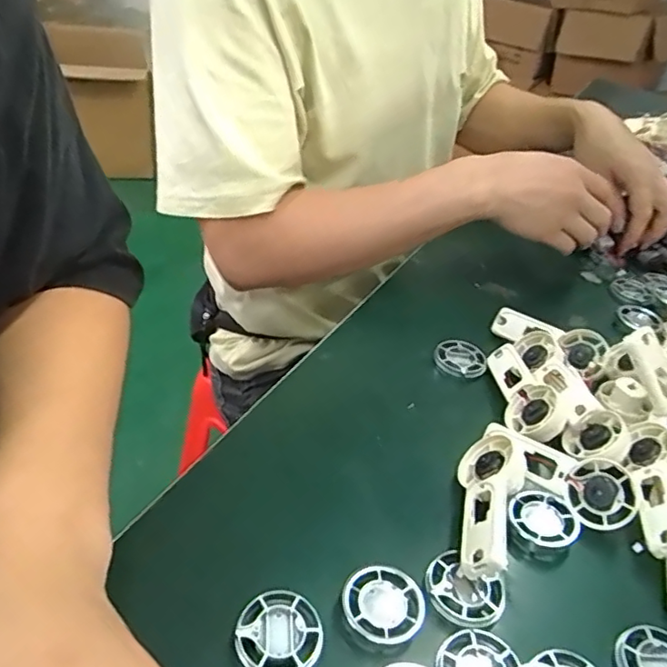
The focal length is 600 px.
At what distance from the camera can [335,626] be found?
11.32 inches

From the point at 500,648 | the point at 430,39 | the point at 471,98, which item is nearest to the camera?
the point at 500,648

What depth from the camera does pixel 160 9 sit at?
0.48 m

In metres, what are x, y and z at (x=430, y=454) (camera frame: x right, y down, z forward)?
(0.063, 0.079, 0.390)

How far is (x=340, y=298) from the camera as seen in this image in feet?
2.15

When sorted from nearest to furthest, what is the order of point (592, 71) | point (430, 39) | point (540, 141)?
point (430, 39) < point (540, 141) < point (592, 71)

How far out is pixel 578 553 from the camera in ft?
1.12

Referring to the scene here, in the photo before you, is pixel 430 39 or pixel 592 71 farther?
pixel 592 71

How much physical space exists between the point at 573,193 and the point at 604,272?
0.13 m

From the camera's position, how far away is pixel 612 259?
0.63 m

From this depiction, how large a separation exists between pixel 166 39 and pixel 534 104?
407 mm

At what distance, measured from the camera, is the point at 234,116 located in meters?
0.47

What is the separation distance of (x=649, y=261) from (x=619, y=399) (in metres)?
0.27

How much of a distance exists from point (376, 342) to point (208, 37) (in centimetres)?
26.7

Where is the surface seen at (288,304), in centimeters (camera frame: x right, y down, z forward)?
(-4.8, -3.1, 64.1)

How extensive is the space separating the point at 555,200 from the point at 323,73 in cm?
22.8

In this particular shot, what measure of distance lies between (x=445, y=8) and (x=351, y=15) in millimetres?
133

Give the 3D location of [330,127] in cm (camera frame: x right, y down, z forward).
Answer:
(-0.3, -18.1, 52.5)

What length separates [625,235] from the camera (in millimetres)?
617

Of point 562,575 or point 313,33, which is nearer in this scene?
point 562,575

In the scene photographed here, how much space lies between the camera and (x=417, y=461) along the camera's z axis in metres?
0.38

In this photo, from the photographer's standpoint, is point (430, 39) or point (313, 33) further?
point (430, 39)

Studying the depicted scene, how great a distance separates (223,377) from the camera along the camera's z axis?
0.73m
